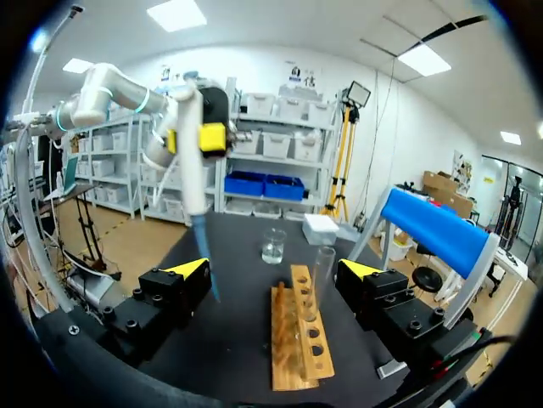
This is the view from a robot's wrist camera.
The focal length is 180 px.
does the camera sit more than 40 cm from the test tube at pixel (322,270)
No
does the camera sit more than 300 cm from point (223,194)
No
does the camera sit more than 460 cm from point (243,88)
No
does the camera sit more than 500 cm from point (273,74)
No
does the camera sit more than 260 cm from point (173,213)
No
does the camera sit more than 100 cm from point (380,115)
Yes
